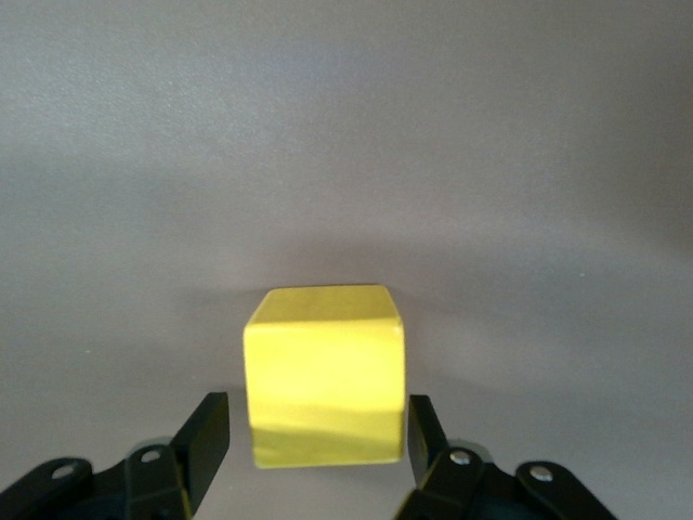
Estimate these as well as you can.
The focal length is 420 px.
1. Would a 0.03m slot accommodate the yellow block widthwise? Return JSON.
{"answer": false}
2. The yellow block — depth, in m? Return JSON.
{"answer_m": 0.127}
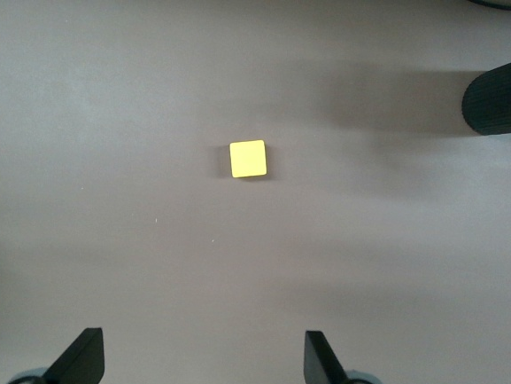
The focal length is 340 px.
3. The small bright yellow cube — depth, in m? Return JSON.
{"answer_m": 0.491}
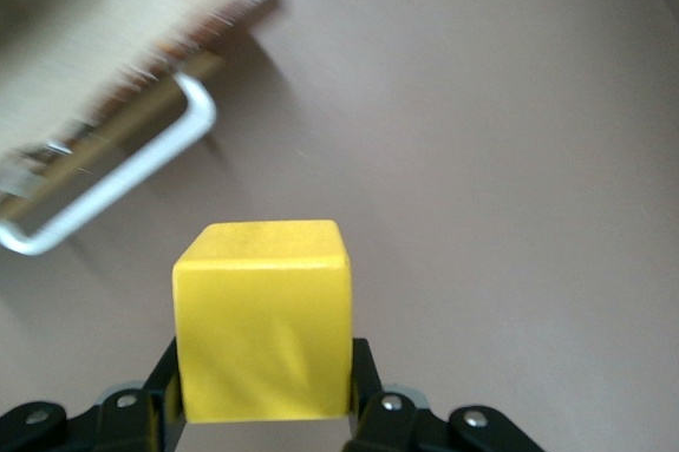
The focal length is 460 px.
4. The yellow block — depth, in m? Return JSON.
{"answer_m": 0.124}
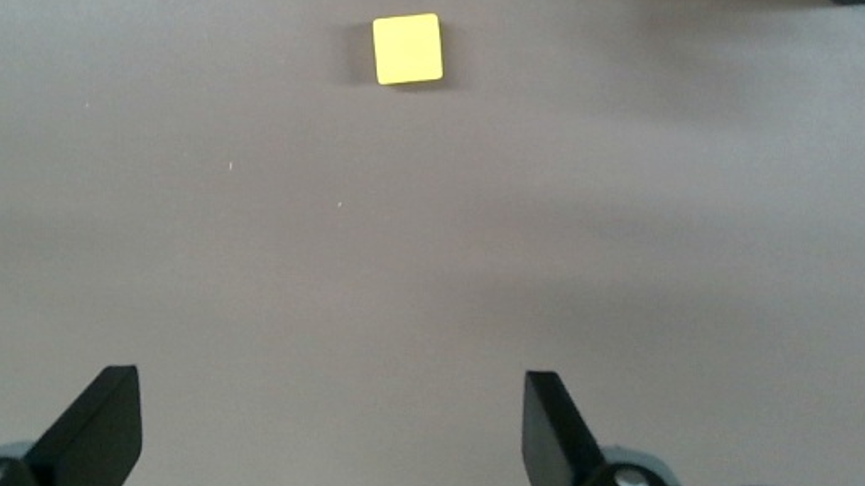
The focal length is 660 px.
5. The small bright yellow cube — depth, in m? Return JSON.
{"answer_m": 0.493}
